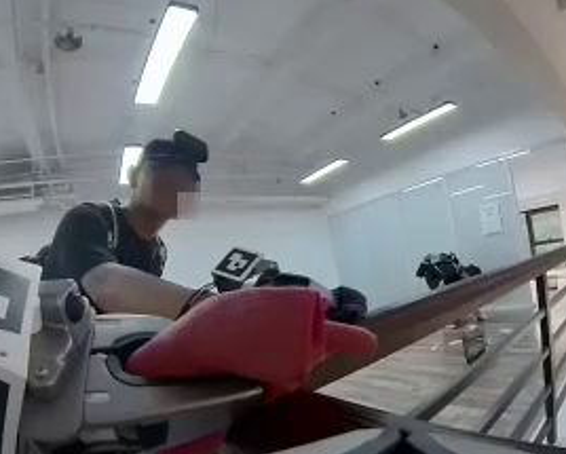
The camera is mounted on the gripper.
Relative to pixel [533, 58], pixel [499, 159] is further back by 8 ft.
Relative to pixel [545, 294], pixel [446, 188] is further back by 12 ft.
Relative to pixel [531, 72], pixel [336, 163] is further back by 12 ft.
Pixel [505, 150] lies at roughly 12 ft from the camera.
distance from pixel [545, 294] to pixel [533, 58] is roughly 4 ft
